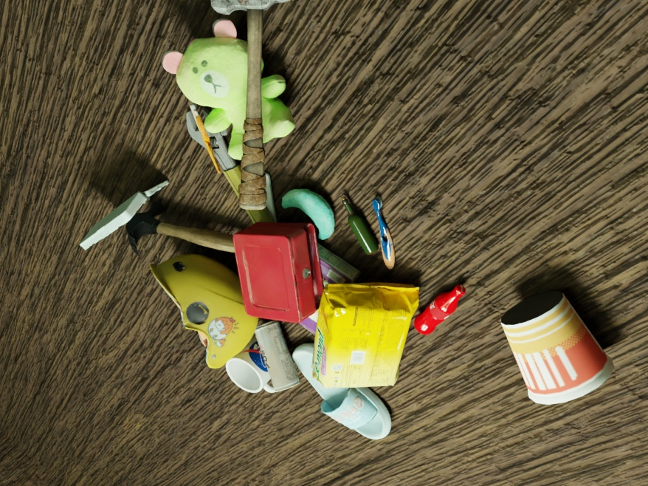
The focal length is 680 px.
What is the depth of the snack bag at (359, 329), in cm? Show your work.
Edges: (318, 310), (417, 310)
Physical span across the line of sight ≈ 16.9 cm
Apparent span = 417 − 318 = 99 px
Depth = focal length × physical span ÷ apparent span = 680 × 16.9 ÷ 99 = 116.1 cm
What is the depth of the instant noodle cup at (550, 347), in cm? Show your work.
Edges: (537, 294), (577, 398)
Physical span across the line of sight ≈ 15.9 cm
Apparent span = √((577 − 537)² + (398 − 294)²) = 111 px
Depth = focal length × physical span ÷ apparent span = 680 × 15.9 ÷ 111 = 97.4 cm
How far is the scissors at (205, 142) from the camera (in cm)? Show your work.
Edges: (191, 103), (220, 174)
Physical span across the line of sight ≈ 12.6 cm
Apparent span = √((220 − 191)² + (174 − 103)²) = 77 px
Depth = focal length × physical span ÷ apparent span = 680 × 12.6 ÷ 77 = 111.3 cm
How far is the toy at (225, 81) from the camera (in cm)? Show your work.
Edges: (213, 23), (290, 133)
Physical span across the line of sight ≈ 20.4 cm
Apparent span = √((290 − 213)² + (133 − 23)²) = 134 px
Depth = focal length × physical span ÷ apparent span = 680 × 20.4 ÷ 134 = 103.5 cm
